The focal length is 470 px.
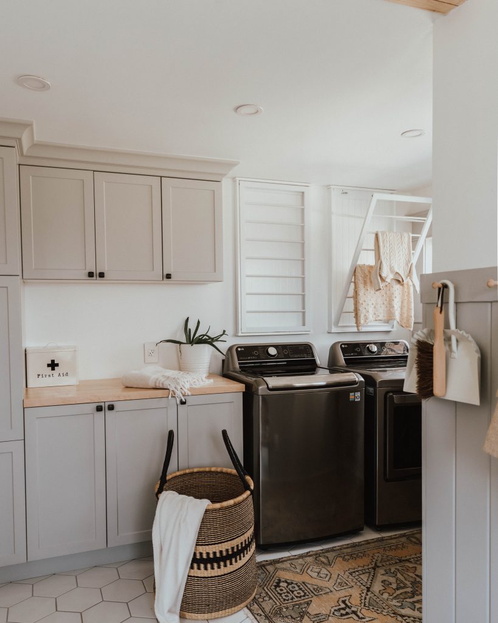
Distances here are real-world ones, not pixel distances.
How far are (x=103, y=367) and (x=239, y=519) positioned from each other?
1.41 m

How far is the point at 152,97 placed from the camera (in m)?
2.10

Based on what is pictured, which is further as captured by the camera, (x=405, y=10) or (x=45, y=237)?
(x=45, y=237)

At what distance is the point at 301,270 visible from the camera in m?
3.62

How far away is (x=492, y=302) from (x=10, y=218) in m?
2.19

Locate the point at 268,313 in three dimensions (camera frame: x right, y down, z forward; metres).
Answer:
(0.15, 0.01, 3.51)

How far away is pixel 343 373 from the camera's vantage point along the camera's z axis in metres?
2.92

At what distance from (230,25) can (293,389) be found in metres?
1.82

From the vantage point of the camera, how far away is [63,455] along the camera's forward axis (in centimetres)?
244

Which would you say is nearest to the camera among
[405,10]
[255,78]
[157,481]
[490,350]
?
[490,350]

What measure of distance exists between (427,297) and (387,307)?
2.08m

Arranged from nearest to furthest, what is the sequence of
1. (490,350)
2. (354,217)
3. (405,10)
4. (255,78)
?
(490,350)
(405,10)
(255,78)
(354,217)

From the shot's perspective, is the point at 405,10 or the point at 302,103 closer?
the point at 405,10

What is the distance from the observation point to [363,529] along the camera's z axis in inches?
117

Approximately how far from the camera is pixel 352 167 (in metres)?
3.19

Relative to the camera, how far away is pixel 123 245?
285cm

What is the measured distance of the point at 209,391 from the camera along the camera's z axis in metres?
2.68

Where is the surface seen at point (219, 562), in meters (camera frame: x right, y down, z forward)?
(-0.13, 1.12, 2.10)

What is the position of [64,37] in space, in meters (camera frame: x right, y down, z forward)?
(-0.64, -0.95, 1.63)

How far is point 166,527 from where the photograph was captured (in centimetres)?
212

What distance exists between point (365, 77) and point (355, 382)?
1.69 meters

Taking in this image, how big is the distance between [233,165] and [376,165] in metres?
0.96

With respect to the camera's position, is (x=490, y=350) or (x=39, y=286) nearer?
(x=490, y=350)
